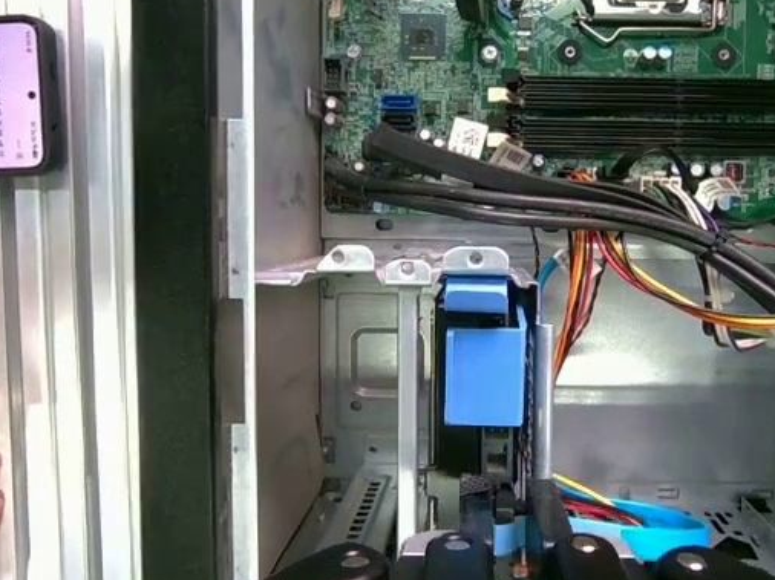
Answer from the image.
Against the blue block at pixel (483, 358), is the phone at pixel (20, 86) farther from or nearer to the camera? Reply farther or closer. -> Farther
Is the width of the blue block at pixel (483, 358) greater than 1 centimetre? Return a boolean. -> True
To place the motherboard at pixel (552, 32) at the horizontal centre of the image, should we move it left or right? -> Left
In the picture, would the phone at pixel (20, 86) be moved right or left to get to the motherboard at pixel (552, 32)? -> Right
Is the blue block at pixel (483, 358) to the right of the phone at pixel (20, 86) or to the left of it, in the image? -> Right
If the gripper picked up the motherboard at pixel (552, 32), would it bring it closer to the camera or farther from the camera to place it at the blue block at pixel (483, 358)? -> Closer
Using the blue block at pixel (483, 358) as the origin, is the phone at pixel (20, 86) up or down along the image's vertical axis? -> Up
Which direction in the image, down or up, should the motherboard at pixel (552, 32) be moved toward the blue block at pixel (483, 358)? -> Down
